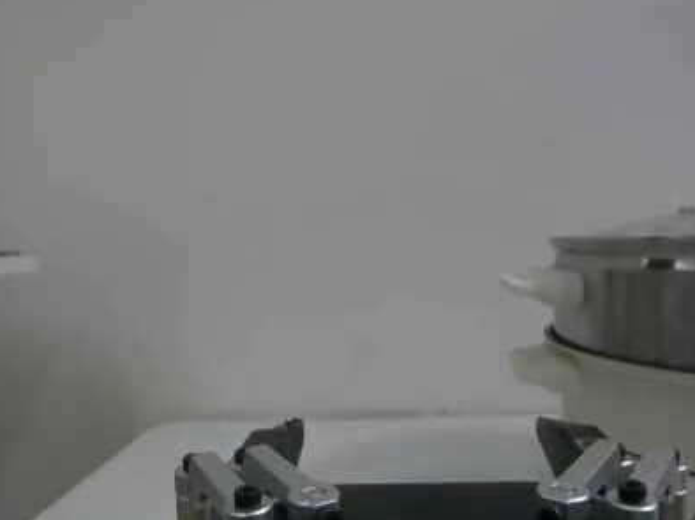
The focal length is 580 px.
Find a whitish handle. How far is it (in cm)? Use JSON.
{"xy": [553, 286], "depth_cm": 38.0}
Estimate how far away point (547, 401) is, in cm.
72.6
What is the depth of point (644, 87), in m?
0.688
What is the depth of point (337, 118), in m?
0.695
